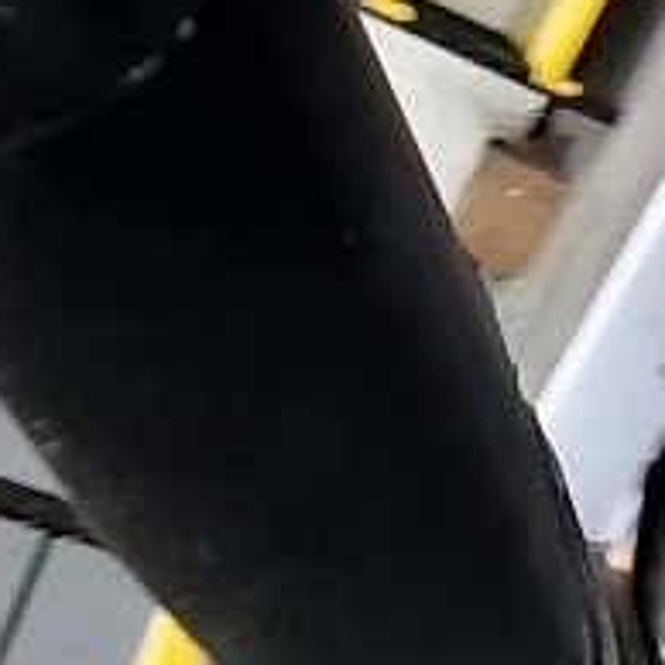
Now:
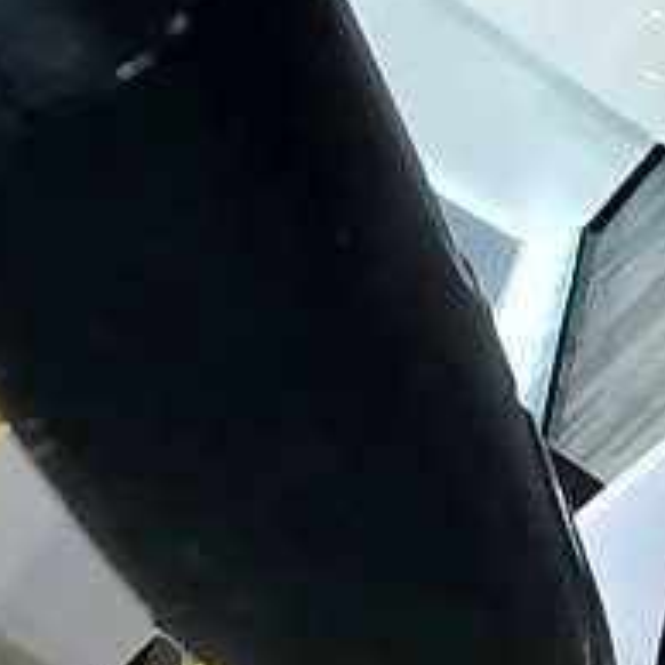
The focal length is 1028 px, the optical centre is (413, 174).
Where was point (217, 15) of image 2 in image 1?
on the gripper
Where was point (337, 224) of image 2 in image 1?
on the gripper
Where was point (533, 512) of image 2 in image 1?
on the gripper
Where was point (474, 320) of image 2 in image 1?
on the gripper
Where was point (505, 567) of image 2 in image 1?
on the gripper
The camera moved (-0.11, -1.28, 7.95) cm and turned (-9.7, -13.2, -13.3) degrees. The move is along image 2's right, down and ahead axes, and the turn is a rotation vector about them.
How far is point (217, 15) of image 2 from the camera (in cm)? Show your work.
In image 1: it moves with the camera, so can't triangulate
Depth by eye ≈ 5.7 cm
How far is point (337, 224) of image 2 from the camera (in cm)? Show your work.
In image 1: it moves with the camera, so can't triangulate
Depth by eye ≈ 6.5 cm
